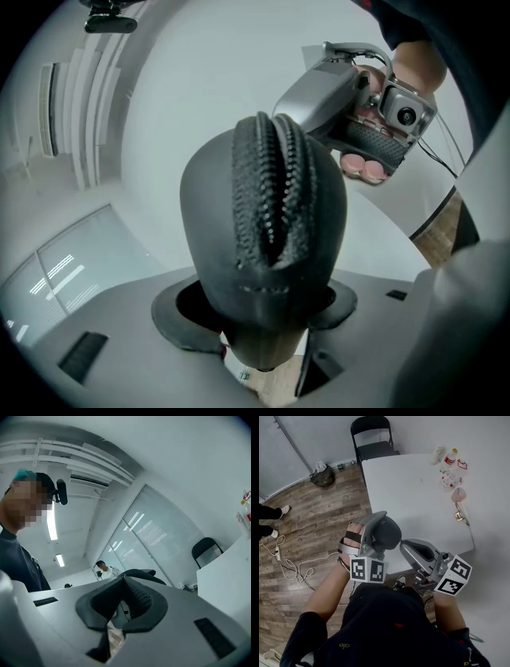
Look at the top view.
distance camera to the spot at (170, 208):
100 centimeters.
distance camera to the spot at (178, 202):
93 centimeters.
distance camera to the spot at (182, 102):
57 centimeters.
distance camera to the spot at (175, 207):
97 centimeters.
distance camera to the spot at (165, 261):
107 centimeters.
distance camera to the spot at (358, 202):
51 centimeters.
